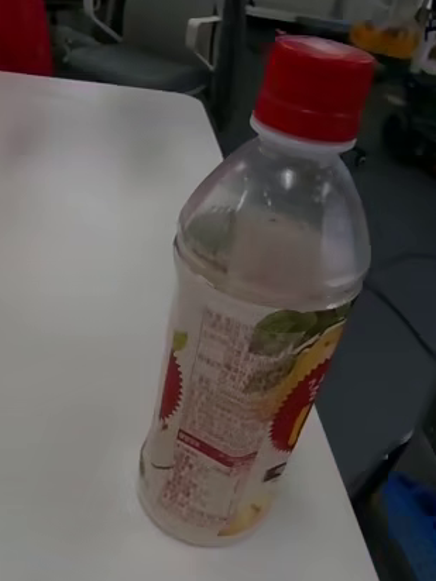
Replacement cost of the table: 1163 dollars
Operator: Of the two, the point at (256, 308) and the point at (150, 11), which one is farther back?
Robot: The point at (150, 11) is the farther one.
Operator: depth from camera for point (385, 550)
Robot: Point (385, 550) sits about 0.44 meters away.
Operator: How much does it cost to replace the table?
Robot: Replacing the table costs 1163 dollars.
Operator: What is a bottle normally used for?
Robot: Holding drinks.
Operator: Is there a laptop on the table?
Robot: No, there isn't.
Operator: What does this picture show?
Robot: A clear plastic bottle with a red cap and a printed label stands on a white table, with a dark floor and a gray chair in the background.
